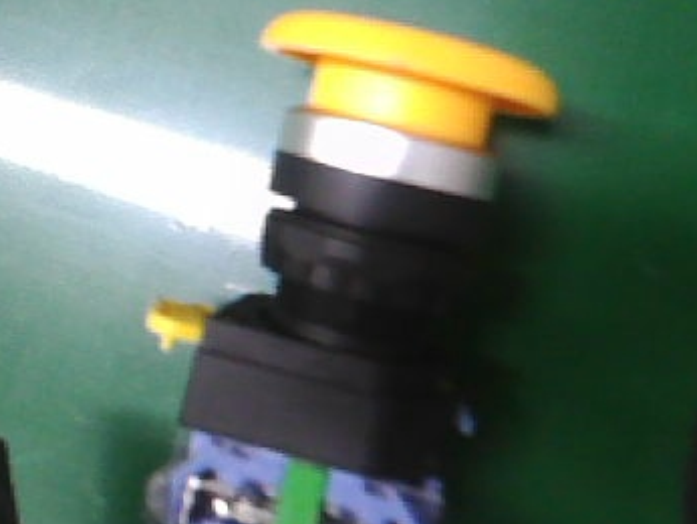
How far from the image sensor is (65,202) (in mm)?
150

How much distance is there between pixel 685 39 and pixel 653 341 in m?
0.044

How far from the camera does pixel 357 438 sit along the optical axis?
11.0 centimetres

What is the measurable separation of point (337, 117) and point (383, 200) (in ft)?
0.036

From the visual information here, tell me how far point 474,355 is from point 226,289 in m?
0.038

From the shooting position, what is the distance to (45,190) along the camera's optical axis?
150 millimetres

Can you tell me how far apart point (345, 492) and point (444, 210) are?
0.035 metres

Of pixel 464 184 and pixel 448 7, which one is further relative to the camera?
pixel 448 7

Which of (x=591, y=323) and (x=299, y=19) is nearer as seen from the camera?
(x=299, y=19)

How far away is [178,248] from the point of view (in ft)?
0.488

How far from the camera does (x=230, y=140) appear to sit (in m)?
0.148

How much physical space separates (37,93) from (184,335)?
4.8cm

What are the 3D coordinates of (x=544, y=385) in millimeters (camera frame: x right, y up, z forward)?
(29, -18, 145)

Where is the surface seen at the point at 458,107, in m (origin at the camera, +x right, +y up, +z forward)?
(0.013, 0.018, 0.114)

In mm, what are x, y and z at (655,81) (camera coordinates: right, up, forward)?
(44, 26, 143)

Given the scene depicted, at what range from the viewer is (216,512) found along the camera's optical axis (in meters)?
0.120

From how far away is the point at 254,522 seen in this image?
0.119 metres

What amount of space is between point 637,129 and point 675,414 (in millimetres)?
41

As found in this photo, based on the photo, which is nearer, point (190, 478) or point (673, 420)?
point (190, 478)

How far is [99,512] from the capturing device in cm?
15.0

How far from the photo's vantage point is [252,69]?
0.148 m
